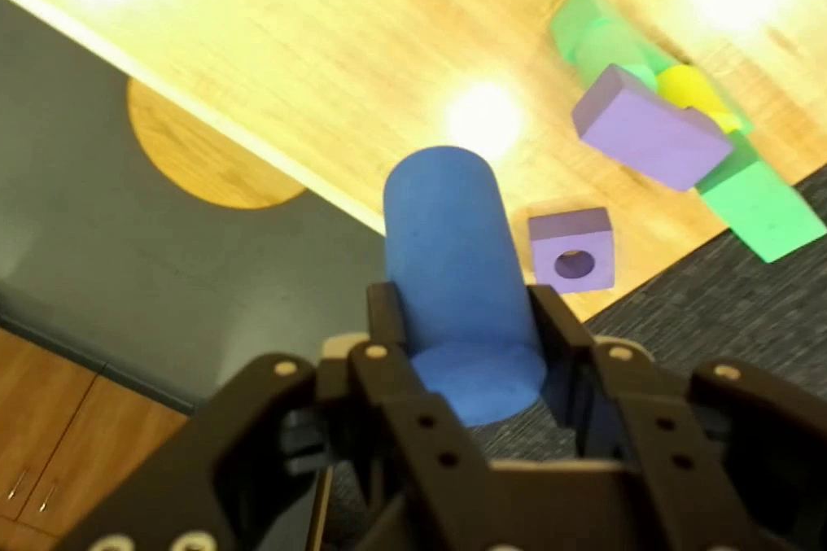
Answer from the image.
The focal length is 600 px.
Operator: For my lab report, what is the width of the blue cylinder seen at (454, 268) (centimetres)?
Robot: 3.4 centimetres
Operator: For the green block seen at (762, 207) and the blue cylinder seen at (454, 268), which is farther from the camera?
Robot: The green block
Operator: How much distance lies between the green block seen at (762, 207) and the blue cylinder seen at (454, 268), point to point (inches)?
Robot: 11.8 inches
